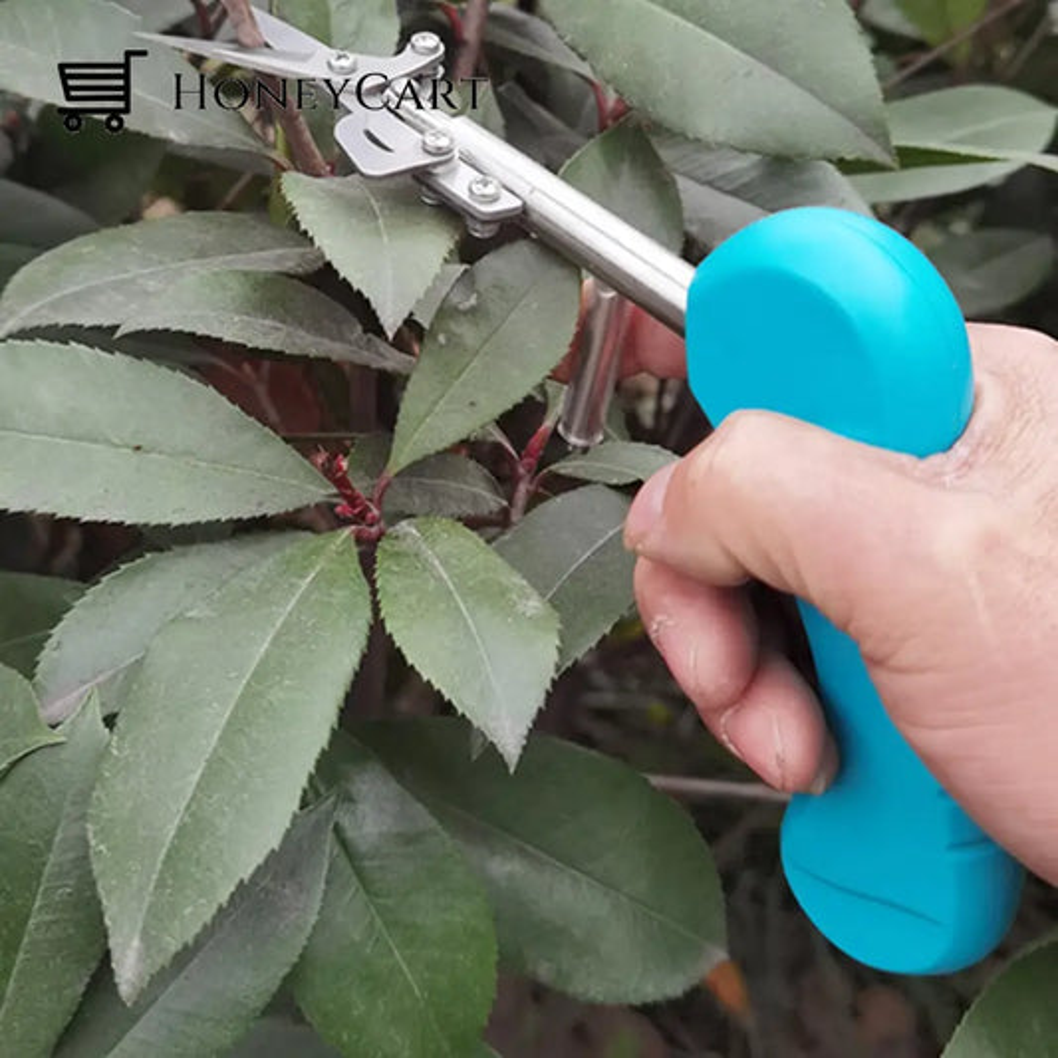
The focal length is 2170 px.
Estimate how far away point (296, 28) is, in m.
0.499
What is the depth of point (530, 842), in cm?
51.5
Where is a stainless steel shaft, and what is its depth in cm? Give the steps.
Location: (574, 223)
Edge pixels: (405, 110), (685, 306)
Span in the image = sqrt((685 - 405)^2 + (306 - 110)^2) = 342 px
Real span ≈ 7.2 cm
Distance = focal length * real span / span in the image = 2170 * 7.2 / 342 = 45.7 cm
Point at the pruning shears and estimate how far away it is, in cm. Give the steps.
Location: (745, 352)
Edge pixels: (427, 34), (1015, 908)
Span in the image = sqrt((1015 - 427)^2 + (908 - 34)^2) = 1053 px
Real span ≈ 21.0 cm
Distance = focal length * real span / span in the image = 2170 * 21.0 / 1053 = 43.3 cm
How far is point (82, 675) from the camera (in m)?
0.443
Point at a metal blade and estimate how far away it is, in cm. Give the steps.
Location: (243, 56)
Edge pixels: (137, 34), (316, 70)
Span in the image = sqrt((316 - 137)^2 + (70 - 34)^2) = 183 px
Real span ≈ 4.0 cm
Distance = focal length * real span / span in the image = 2170 * 4.0 / 183 = 47.4 cm
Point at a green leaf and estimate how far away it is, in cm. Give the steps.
Location: (221, 747)
Edge pixels: (118, 985), (340, 532)
Span in the image = sqrt((340 - 118)^2 + (985 - 532)^2) = 504 px
Real span ≈ 9.7 cm
Distance = focal length * real span / span in the image = 2170 * 9.7 / 504 = 41.8 cm
